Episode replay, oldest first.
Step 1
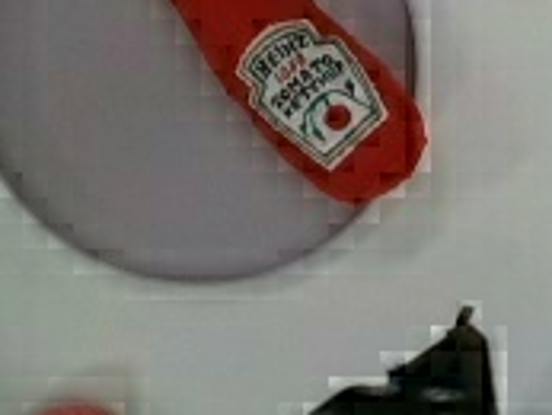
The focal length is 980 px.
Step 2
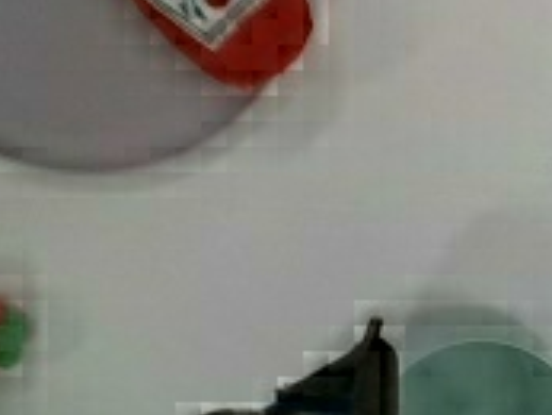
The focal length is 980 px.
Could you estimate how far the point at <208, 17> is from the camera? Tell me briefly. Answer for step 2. Approximately 46.0 centimeters.
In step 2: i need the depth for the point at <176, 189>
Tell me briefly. Estimated at 52.5 centimeters.
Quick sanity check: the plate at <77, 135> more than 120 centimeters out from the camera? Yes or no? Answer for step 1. No
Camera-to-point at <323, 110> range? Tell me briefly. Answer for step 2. Depth: 51.2 centimeters.
